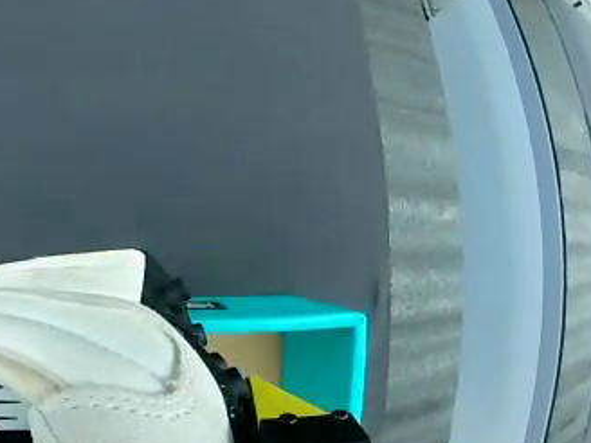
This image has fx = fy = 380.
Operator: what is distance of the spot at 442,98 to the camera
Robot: About 0.48 m from the camera.
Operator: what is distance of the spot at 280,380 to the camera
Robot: About 0.34 m from the camera.
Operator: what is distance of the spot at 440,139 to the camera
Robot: About 0.46 m from the camera.
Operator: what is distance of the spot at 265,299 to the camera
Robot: About 0.31 m from the camera.
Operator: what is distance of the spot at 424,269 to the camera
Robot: About 0.43 m from the camera.
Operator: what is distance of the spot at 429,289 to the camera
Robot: About 0.43 m from the camera.
